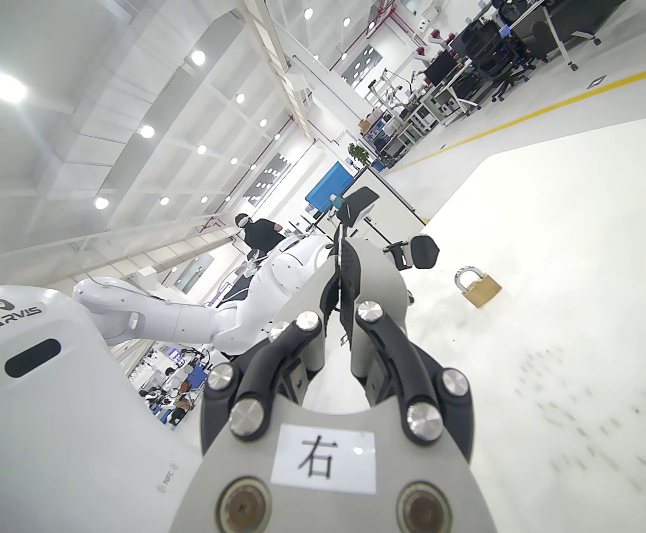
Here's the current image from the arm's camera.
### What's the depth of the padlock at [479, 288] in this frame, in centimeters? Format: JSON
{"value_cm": 34}

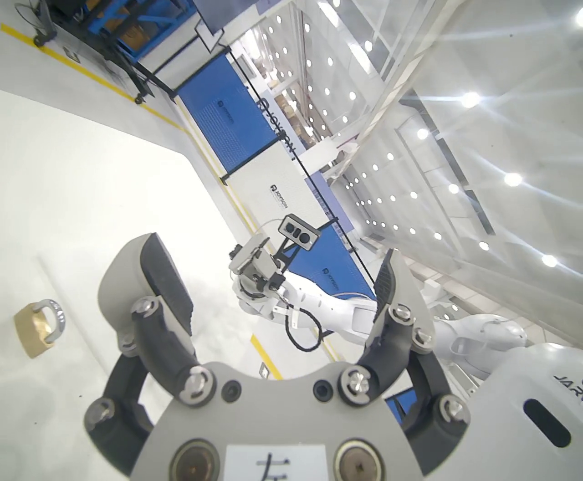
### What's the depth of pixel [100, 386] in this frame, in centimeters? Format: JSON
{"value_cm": 23}

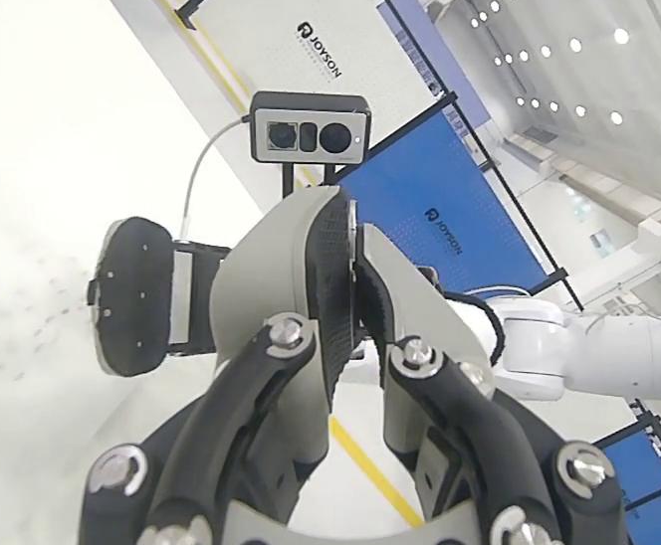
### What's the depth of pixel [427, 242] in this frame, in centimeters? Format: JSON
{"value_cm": 341}

